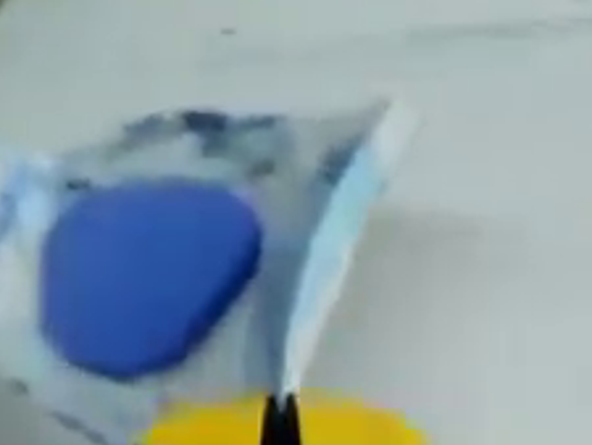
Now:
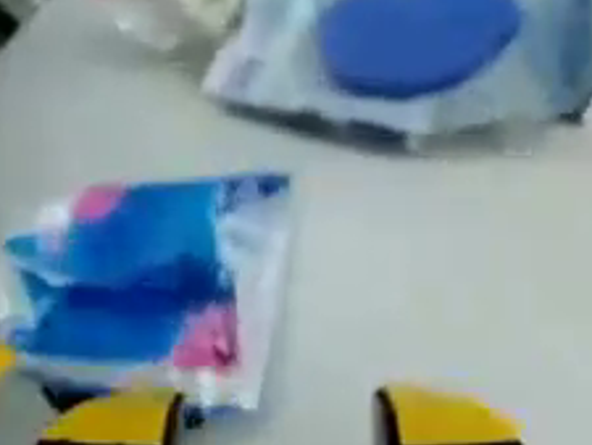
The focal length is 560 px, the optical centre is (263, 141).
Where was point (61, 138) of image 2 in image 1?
out of view
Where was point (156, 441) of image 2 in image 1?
on the gripper
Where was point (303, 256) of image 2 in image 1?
out of view
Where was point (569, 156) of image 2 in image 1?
hidden
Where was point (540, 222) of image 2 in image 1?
out of view
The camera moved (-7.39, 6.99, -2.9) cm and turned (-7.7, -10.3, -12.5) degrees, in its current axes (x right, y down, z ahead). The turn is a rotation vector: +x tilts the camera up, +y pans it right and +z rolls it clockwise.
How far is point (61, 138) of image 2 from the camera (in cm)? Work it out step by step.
Same point in image 1: out of view, so can't triangulate
Estimated depth: about 40.5 cm
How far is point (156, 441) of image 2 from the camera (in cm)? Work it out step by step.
Same point in image 1: it moves with the camera, so can't triangulate
Estimated depth: about 7.8 cm
